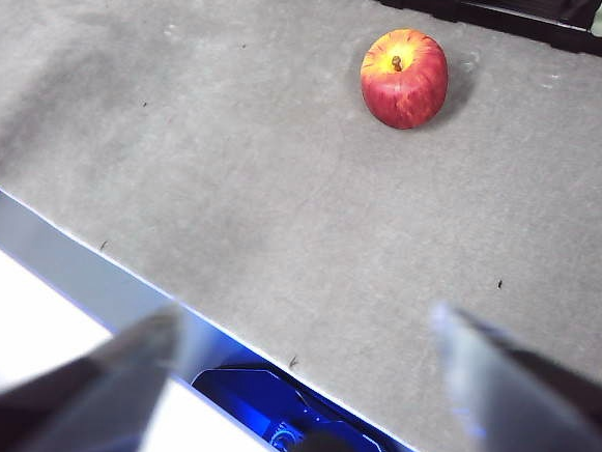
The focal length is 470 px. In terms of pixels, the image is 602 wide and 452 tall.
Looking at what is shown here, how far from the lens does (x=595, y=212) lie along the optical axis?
1.106ft

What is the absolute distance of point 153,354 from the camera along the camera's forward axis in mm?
107

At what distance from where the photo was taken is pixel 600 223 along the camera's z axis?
1.094 ft

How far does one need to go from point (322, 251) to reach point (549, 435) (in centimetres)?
30.4

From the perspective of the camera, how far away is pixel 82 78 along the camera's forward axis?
21.31 inches

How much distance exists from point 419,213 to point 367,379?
13.5 cm

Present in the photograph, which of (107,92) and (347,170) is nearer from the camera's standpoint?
(347,170)

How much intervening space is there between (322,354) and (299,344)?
1.9cm

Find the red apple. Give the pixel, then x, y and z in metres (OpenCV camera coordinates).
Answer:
(404, 79), at (0.078, -0.111, 0.351)

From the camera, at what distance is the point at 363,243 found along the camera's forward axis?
1.239ft

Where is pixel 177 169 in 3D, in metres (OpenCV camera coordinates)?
(-0.119, -0.055, 0.455)

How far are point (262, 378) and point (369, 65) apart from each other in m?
0.827

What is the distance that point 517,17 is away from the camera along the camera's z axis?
0.394 metres

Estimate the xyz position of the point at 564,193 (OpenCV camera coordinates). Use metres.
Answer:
(0.198, -0.025, 0.348)

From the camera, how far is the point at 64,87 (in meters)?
0.544

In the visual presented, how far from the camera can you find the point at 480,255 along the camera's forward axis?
0.349m

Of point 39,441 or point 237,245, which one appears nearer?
point 39,441

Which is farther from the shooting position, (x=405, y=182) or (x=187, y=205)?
(x=187, y=205)
